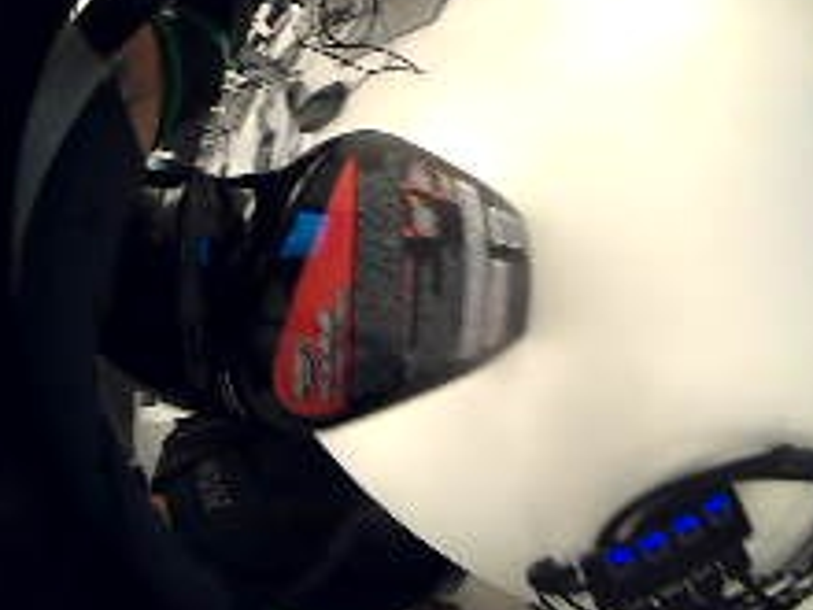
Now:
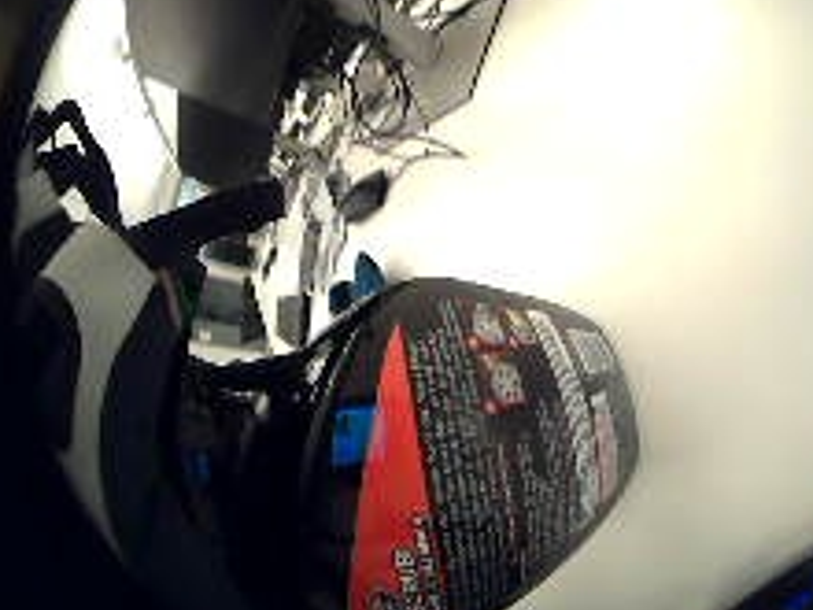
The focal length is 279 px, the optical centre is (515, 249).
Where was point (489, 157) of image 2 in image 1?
[447, 73]
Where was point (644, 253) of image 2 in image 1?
[564, 162]
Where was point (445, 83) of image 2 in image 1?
[414, 1]
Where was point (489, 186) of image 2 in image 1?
[440, 98]
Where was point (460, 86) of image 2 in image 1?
[428, 6]
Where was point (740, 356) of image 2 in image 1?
[637, 259]
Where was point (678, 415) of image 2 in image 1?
[578, 306]
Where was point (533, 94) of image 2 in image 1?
[495, 19]
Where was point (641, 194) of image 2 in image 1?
[570, 113]
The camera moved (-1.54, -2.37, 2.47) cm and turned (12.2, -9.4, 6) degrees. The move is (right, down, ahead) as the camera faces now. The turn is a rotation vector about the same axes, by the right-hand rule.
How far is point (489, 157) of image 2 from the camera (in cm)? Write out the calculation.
Same point in image 1: (447, 73)
Lens distortion: too large to triangulate
Estimated depth: about 22.8 cm
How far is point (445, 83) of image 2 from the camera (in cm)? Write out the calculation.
Same point in image 1: (414, 1)
Lens distortion: too large to triangulate
Estimated depth: about 29.5 cm
